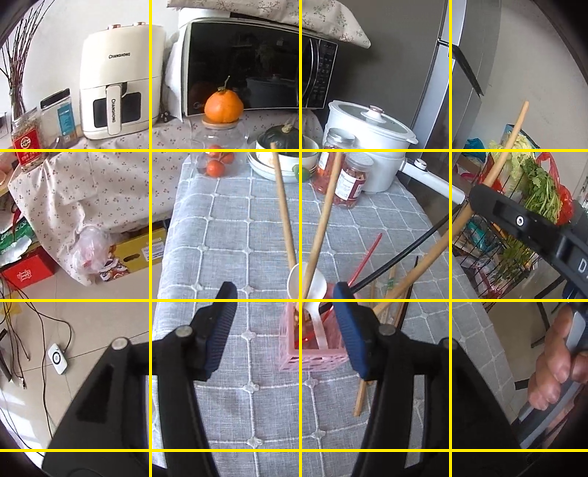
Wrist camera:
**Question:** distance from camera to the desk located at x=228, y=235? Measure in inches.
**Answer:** 14.7

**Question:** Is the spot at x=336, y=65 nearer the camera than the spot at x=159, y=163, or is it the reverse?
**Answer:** spot at x=159, y=163

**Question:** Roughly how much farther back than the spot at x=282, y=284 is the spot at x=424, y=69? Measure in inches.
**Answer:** 5.5

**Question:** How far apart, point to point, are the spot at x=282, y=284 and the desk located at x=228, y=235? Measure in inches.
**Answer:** 4.9

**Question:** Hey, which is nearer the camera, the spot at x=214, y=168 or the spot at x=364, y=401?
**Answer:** spot at x=364, y=401

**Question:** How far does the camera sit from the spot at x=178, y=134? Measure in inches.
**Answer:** 20.0

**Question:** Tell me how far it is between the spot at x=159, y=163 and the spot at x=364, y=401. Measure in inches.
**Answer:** 26.3

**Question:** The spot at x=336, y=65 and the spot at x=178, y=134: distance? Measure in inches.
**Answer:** 26.7

